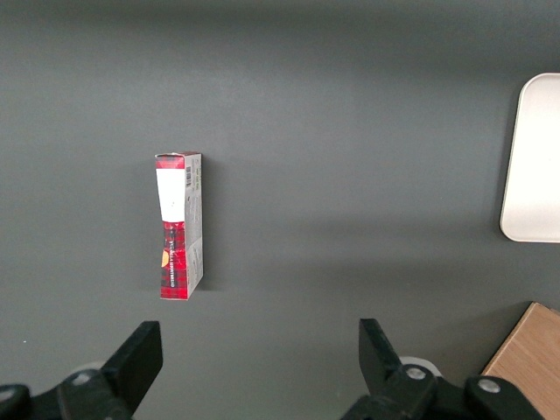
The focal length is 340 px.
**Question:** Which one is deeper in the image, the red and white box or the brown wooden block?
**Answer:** The brown wooden block

